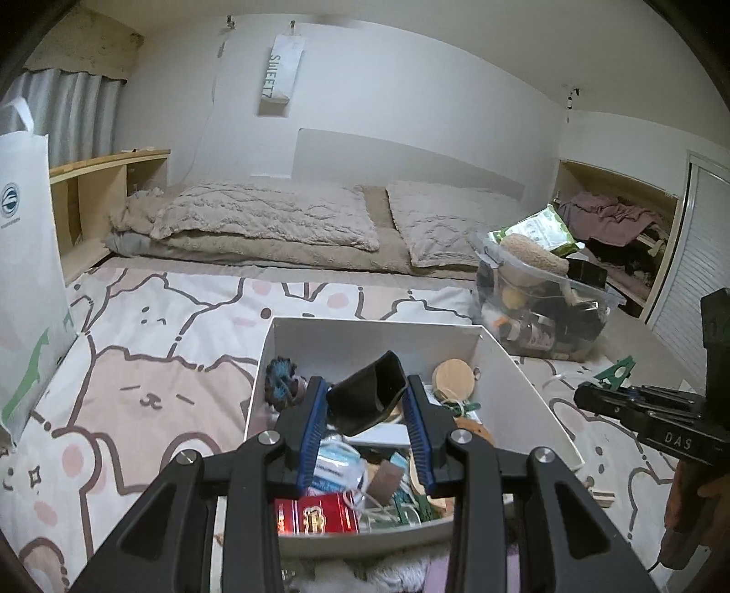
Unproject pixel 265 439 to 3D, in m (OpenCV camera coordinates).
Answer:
(-0.029, 0.038, 0.076)

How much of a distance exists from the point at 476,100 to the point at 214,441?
4.994ft

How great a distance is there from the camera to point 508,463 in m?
0.07

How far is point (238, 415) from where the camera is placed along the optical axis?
329 mm

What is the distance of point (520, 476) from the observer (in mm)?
60

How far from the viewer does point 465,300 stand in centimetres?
71.7

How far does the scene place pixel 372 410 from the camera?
0.380ft

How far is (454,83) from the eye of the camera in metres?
0.90

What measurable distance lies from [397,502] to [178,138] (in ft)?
4.47

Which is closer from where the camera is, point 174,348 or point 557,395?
point 174,348

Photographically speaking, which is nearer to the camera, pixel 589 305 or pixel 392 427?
pixel 392 427

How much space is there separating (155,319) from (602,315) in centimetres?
98.4

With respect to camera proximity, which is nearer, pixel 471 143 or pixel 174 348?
pixel 174 348

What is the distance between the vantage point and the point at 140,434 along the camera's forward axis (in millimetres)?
249

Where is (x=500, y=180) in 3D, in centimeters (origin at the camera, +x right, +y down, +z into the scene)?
(71.0, -68.0, 119.8)

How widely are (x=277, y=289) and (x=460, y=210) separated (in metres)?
0.72

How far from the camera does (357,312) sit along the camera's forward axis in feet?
1.96

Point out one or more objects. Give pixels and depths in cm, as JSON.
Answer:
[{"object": "white open box", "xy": [328, 328], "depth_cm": 36.4}, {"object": "red packet", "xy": [319, 515], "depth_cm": 20.1}, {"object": "round wooden lid", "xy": [454, 374], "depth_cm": 40.4}]
